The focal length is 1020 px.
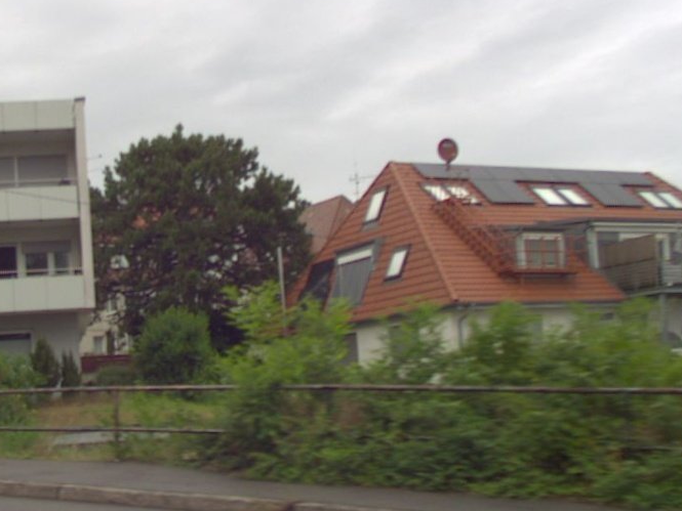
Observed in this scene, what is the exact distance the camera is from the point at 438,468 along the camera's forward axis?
9457 mm

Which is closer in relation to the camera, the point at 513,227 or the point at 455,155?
the point at 513,227

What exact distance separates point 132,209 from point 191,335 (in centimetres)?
1381

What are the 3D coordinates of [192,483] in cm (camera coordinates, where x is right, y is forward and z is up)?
(-141, 968, -213)

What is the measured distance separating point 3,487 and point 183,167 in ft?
126

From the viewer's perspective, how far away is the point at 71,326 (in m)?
31.9

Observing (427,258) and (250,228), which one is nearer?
(427,258)

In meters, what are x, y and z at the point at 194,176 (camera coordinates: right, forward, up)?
(-6.64, 46.40, 3.50)

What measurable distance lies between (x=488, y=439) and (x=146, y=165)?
41314 millimetres

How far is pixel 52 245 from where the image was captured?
32294 mm

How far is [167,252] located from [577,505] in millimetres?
36848

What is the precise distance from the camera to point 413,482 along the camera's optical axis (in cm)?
933

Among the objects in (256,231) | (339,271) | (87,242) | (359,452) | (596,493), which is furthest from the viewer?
(256,231)

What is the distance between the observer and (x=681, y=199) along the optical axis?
49.7 metres

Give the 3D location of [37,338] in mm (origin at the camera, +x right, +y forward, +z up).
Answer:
(-9008, 29534, -2345)

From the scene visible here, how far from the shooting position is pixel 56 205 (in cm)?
3093

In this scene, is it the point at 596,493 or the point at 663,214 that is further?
the point at 663,214

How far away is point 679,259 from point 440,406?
31453mm

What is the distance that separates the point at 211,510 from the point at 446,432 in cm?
227

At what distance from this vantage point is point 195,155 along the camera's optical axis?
4810cm

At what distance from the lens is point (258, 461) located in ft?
34.6

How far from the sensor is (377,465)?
956 cm

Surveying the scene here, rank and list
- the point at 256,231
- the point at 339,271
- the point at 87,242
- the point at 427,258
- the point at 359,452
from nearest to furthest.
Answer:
the point at 359,452
the point at 87,242
the point at 427,258
the point at 339,271
the point at 256,231
